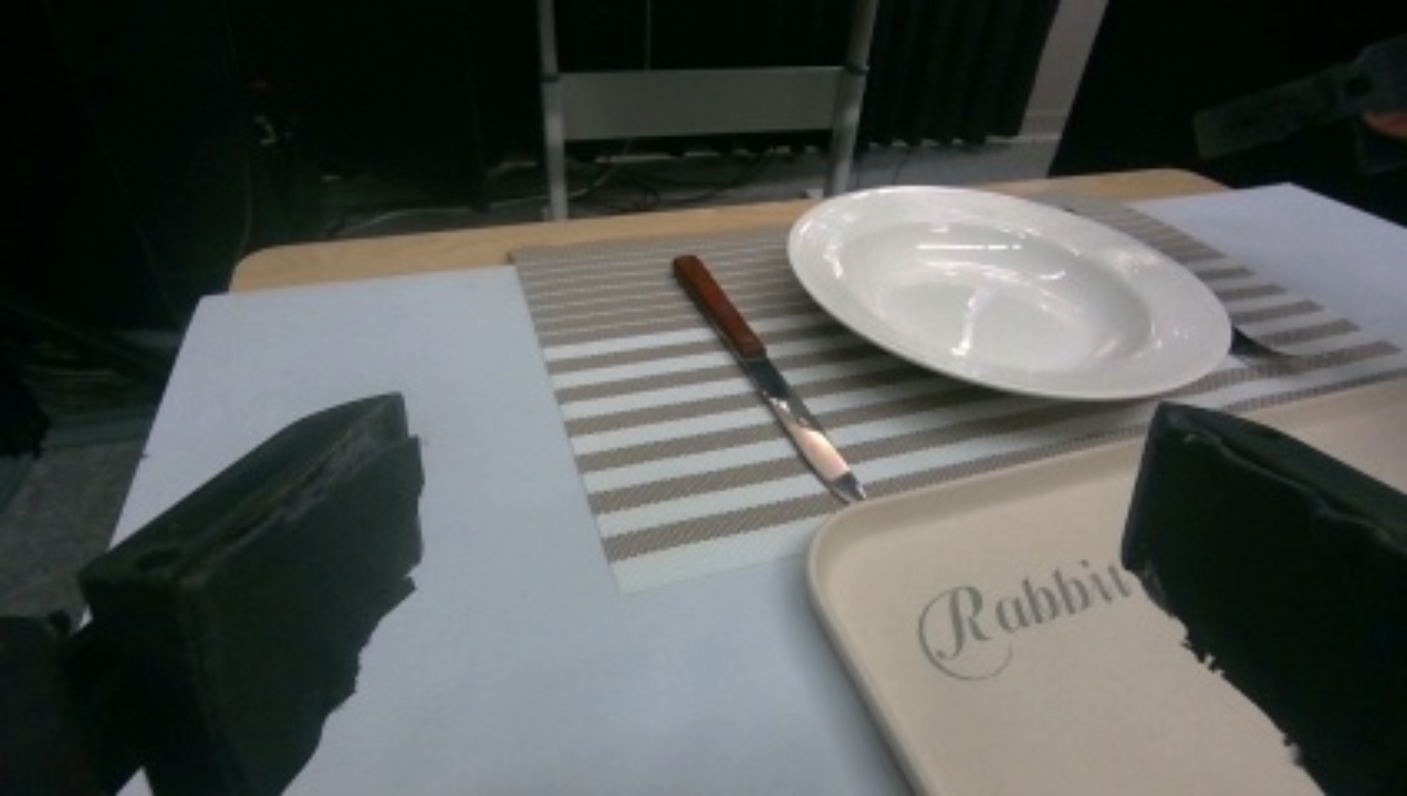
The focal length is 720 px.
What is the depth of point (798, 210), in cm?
54.8
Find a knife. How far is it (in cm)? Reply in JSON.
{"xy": [798, 422], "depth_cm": 30.8}
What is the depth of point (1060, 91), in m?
2.689
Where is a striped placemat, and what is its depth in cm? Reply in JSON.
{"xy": [711, 505], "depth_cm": 27.1}
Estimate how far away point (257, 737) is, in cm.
6.2
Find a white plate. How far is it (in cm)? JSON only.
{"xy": [983, 283], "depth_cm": 40.9}
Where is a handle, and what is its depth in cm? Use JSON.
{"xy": [691, 273], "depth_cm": 39.4}
